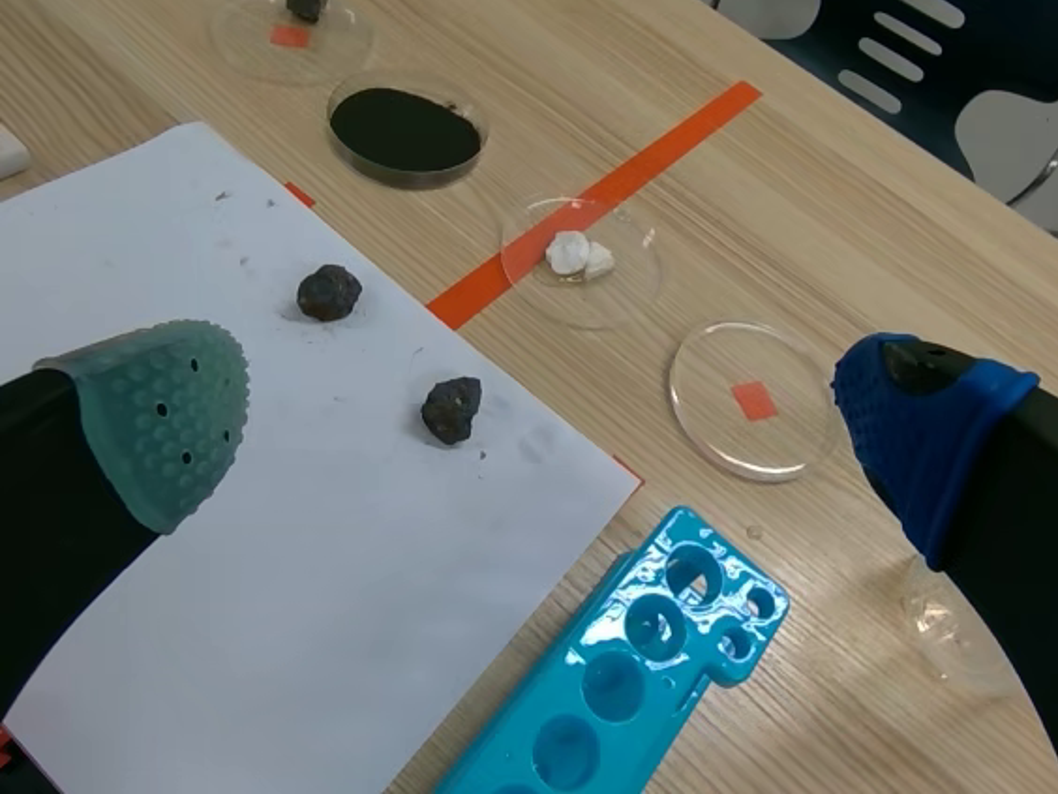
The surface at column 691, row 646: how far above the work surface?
73 mm

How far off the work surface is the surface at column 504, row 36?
0 mm

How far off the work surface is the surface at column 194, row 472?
197 mm

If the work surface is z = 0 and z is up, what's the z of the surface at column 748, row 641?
72 mm

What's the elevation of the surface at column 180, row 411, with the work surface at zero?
204 mm

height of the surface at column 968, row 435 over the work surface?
235 mm

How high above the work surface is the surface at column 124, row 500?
204 mm

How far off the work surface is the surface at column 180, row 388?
206 mm

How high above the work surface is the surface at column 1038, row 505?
239 mm

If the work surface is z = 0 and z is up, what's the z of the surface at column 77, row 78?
0 mm

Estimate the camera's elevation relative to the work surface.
298 mm

